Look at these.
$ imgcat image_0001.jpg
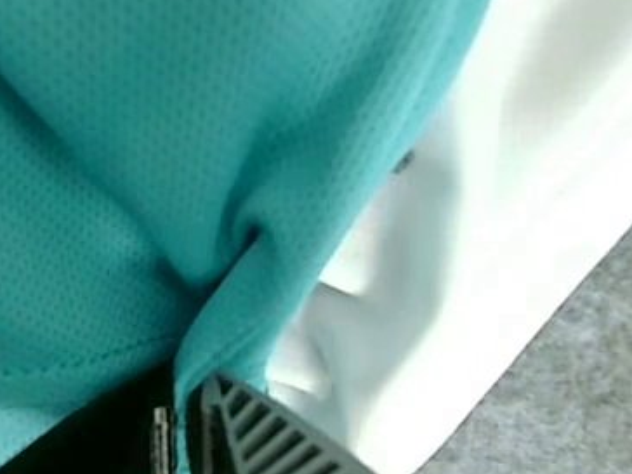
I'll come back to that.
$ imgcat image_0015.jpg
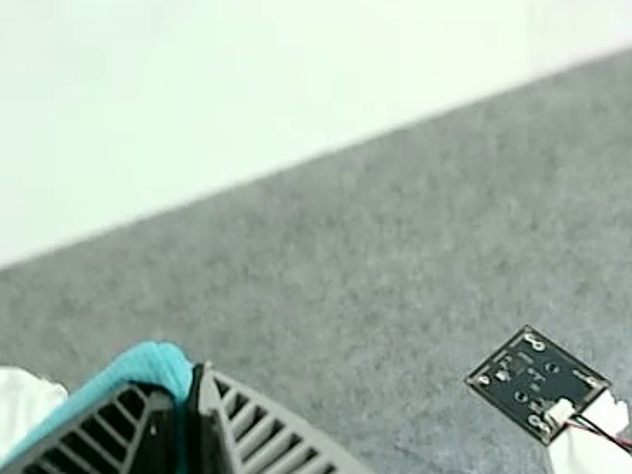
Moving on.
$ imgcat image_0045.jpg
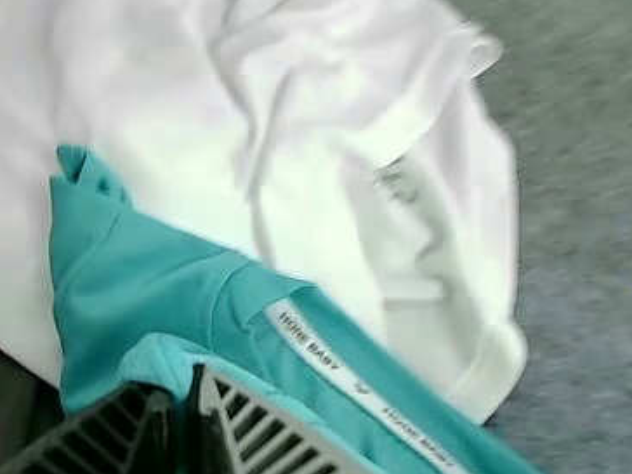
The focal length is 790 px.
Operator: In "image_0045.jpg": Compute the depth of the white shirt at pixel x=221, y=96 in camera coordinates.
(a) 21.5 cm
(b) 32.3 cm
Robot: b
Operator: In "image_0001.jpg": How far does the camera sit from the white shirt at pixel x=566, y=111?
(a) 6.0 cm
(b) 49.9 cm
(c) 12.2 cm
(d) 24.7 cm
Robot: c
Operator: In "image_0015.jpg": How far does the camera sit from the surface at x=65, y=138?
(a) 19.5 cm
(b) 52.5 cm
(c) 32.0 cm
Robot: b
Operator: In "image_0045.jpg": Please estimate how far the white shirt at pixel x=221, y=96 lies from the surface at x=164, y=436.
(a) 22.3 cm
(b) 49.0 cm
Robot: a
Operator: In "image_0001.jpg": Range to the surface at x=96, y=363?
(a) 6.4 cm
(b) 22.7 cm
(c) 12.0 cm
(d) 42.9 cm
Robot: c
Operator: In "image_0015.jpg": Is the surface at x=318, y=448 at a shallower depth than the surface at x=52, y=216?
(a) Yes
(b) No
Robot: a
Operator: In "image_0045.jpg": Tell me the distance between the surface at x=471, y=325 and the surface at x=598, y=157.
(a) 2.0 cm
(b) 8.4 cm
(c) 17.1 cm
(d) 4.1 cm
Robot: b
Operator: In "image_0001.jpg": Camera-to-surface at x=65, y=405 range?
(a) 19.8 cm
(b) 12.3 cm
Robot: b
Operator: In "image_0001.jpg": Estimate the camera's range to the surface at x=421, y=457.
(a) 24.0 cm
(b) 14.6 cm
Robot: b
